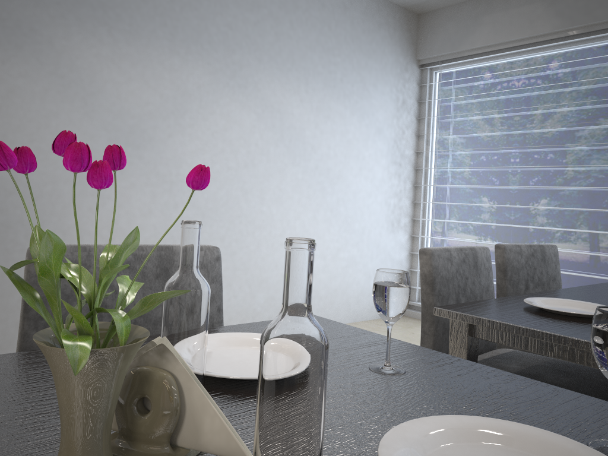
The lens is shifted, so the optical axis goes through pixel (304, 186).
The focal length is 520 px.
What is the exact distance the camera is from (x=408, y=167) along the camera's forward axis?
433 centimetres

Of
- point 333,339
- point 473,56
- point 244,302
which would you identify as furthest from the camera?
point 473,56

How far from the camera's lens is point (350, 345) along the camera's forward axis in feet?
2.81

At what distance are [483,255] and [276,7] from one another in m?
2.36

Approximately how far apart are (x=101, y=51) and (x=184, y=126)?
0.59m

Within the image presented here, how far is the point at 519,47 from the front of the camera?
3.79m

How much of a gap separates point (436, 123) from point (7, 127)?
3167 mm

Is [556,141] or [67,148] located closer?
[67,148]

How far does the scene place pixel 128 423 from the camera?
447 millimetres

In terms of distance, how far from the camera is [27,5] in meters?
2.44

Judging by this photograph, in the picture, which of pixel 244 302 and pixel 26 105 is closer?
pixel 26 105

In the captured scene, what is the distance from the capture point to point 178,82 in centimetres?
295

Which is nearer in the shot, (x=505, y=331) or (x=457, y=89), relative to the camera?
(x=505, y=331)

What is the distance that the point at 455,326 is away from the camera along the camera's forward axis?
4.04 ft

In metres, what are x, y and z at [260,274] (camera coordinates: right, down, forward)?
(-0.27, 0.56, 3.35)

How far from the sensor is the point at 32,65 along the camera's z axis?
96.9 inches

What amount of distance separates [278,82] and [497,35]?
5.53 feet

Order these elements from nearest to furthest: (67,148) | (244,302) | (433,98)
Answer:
(67,148)
(244,302)
(433,98)

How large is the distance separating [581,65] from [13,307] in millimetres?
3660

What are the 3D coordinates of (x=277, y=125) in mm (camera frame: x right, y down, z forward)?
(-172, -399, 3424)

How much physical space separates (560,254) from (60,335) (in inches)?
146

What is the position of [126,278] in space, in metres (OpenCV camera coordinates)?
(-0.16, 0.08, 0.47)

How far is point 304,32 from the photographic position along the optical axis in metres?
3.56
